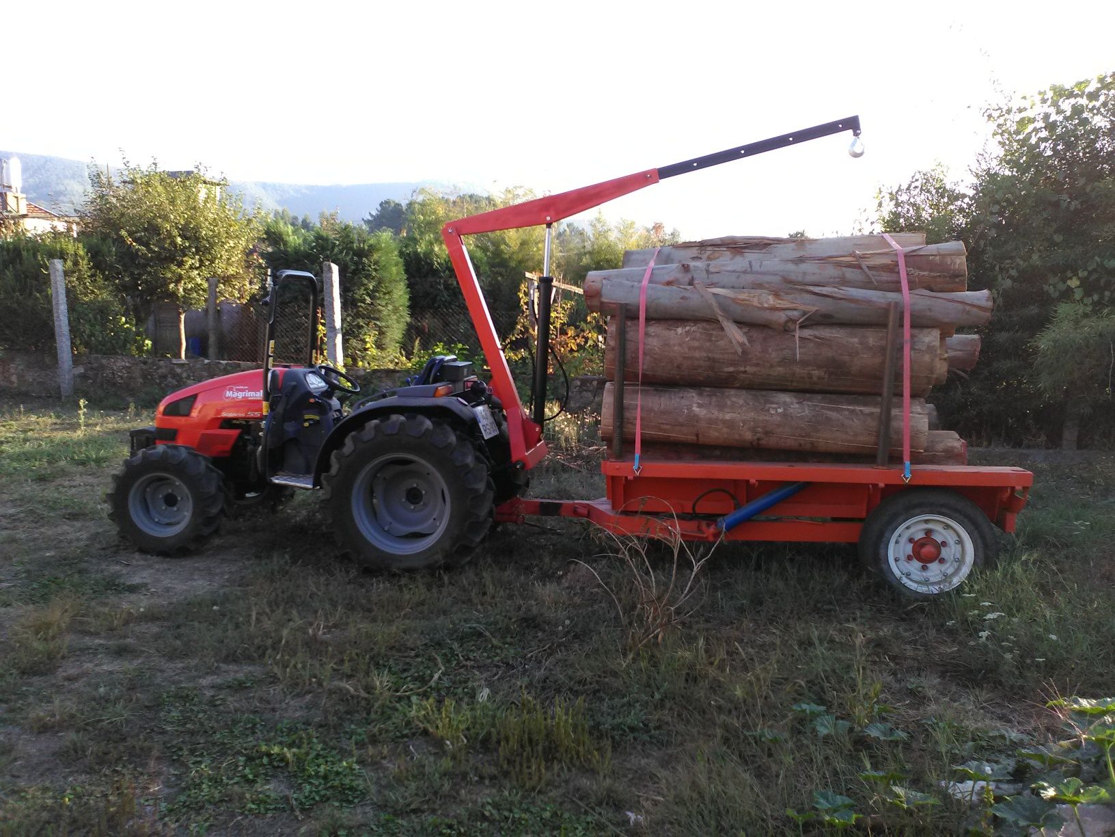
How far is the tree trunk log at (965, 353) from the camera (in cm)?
561.7
